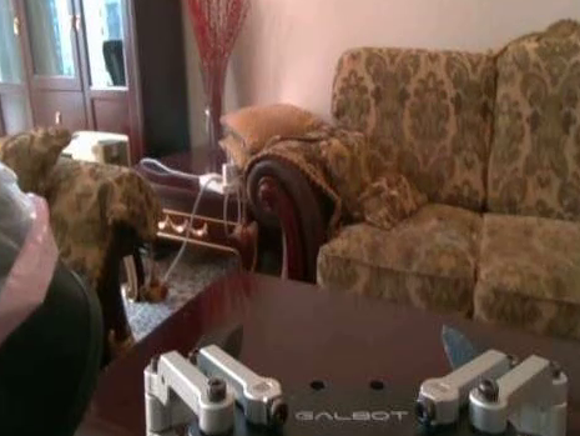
Q1. Can you see whether the spot at 272,51 or the spot at 563,133 is farther from the camera? Answer in JSON.
A1. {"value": "spot at 272,51"}

Q2. depth of the spot at 389,346
Answer in feet. Roughly is fine. Answer in JSON.
A2. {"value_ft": 3}

Q3. What's the camera depth reading for the spot at 297,13? Answer in feet. Roughly is fine. Answer in JSON.
A3. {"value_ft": 8}

Q4. Give me the depth of the spot at 101,136. Answer in feet. Roughly is fine. Answer in JSON.
A4. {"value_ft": 8}

Q5. I want to know how far the spot at 228,191 is from the camera. Answer in feet. Roughly is fine. Answer in JSON.
A5. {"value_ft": 6}

Q6. What's the distance from my viewpoint to the spot at 558,186? Answer in feet. Roughly is fine. Answer in JSON.
A6. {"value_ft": 5}

